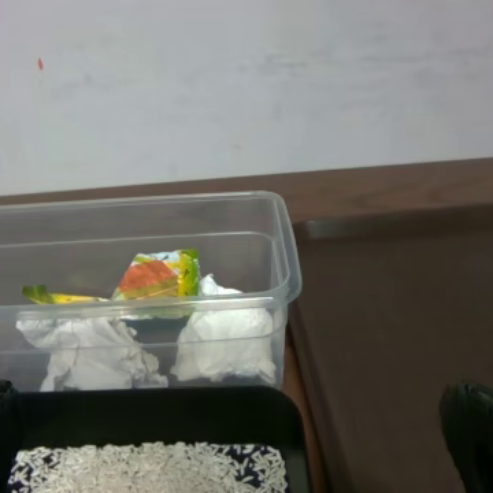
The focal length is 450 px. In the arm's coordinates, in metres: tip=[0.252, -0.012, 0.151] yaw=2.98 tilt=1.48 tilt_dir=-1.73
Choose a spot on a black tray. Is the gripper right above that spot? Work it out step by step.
Black tray: at (484, 295)
Spot straight below the gripper: below the image
Gap right in the image ≈ 0.205 m
Gap up in the image ≈ 0.231 m
Image right, in the arm's axes = (cos(yaw), sin(yaw)) = (cos(2.98), sin(2.98)) = (-0.987, 0.161)
Image up, in the arm's axes = (-sin(yaw), cos(yaw)) = (-0.161, -0.987)
Move = gap right · image right + gap up · image up = 0.205 · (-0.987, 0.161) + 0.231 · (-0.161, -0.987) = (-0.240, -0.195) m
Target = tip + move = (0.252, -0.012) + (-0.240, -0.195) = (0.012, -0.207) m
Distance to move = √((-0.240)² + (-0.195)²) = 0.309 m
Lined up (within 0.02 m)? 0.309 ≥ 0.02, so no
